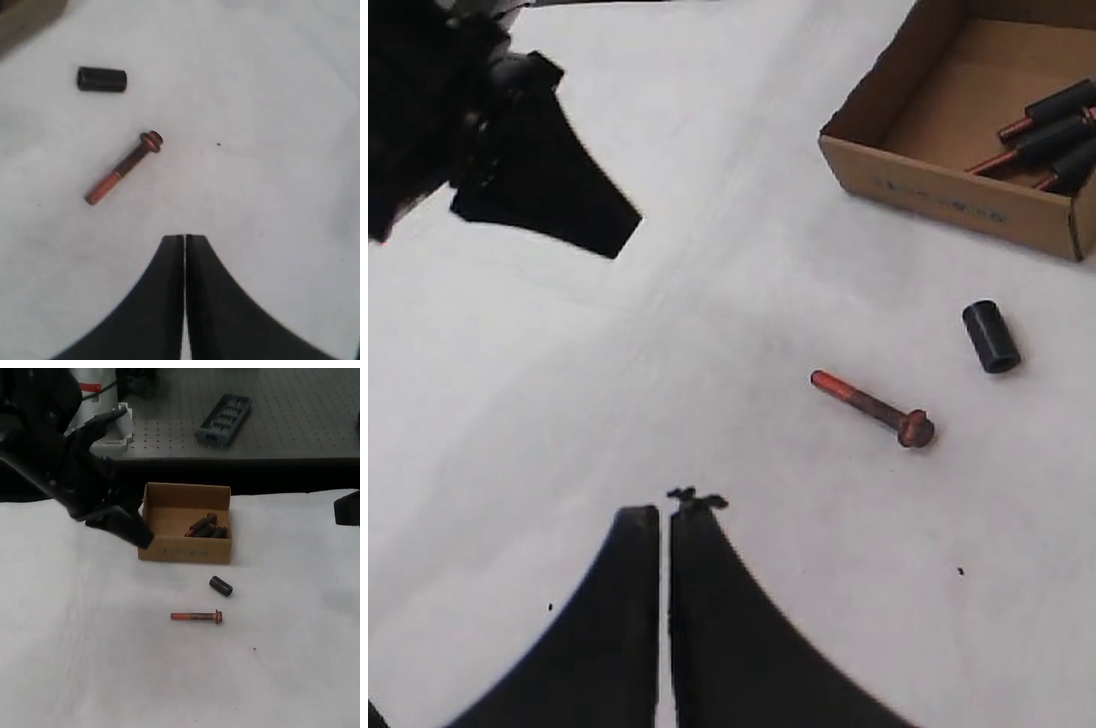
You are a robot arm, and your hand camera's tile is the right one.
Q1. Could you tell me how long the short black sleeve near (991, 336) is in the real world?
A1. about 3.9 cm

